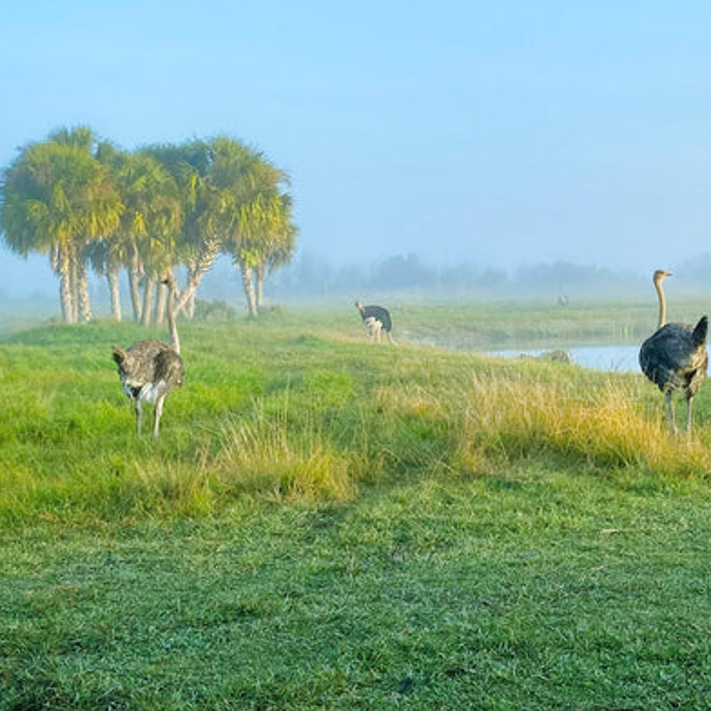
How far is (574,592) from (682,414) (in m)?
7.33

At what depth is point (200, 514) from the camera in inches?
309

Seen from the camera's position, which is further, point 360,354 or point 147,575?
point 360,354

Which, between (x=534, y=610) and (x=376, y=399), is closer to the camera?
(x=534, y=610)

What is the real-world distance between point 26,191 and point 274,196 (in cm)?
1035

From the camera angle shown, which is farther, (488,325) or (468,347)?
(488,325)

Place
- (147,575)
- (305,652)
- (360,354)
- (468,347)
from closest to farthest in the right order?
(305,652), (147,575), (360,354), (468,347)

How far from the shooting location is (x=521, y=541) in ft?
21.5

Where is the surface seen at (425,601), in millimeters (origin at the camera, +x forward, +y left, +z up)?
(5250, -373, -1253)

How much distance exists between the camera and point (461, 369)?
1793 cm

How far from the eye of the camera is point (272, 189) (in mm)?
45784

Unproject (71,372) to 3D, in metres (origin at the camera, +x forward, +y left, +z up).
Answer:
(17.49, 4.71, -0.24)

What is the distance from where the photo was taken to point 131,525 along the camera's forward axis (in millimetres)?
7690

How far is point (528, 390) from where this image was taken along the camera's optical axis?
10.7 metres

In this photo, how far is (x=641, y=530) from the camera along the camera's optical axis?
21.7 feet

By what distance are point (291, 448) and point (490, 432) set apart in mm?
1843

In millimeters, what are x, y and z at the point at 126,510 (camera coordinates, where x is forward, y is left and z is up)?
(8059, 1731, -1165)

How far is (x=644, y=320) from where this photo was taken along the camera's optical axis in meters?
52.8

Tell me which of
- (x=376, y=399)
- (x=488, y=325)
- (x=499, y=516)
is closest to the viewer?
(x=499, y=516)

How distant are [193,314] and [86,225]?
9091 mm

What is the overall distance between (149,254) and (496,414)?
35132 mm

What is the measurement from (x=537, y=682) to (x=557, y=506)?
3647mm

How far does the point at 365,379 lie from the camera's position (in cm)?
1682
